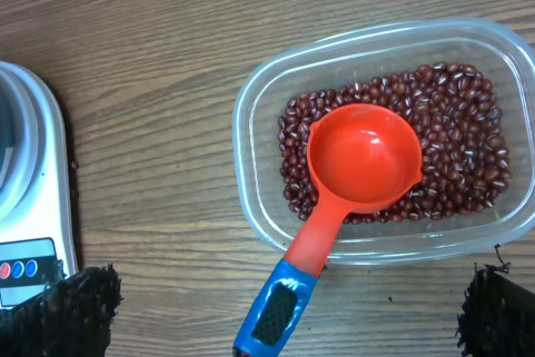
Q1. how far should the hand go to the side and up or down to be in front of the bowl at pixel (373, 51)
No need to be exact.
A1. right: 4 cm and up: 4 cm

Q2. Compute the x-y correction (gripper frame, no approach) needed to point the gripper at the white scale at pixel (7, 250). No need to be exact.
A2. left: 25 cm and down: 13 cm

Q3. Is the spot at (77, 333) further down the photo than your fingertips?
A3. yes

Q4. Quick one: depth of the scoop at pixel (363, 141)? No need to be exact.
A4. 22 cm

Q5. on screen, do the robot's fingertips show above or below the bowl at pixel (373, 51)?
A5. below

